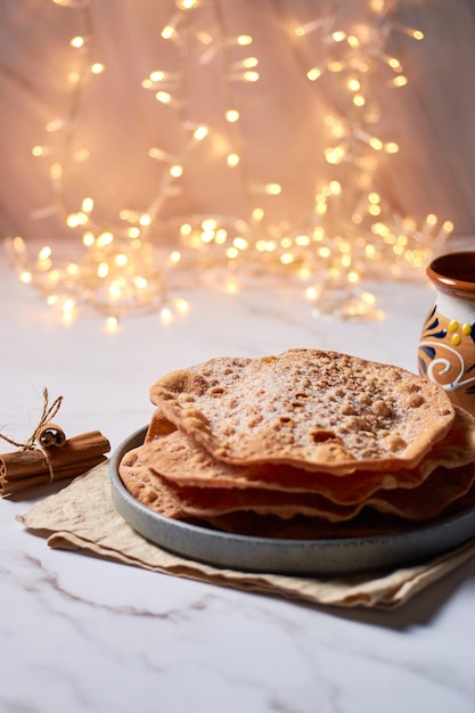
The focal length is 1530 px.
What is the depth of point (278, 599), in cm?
84.8
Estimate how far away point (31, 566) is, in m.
0.890
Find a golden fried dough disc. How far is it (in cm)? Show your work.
Pixel: (308, 410)
Edge pixels: (150, 396), (451, 421)
Size in the image = √((451 − 150)² + (421 − 396)²) = 302 px
True size ≈ 18.0 cm
Distance = focal length × true size / size in the image = 1530 × 18.0 / 302 = 91.2 cm
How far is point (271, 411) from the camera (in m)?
0.900
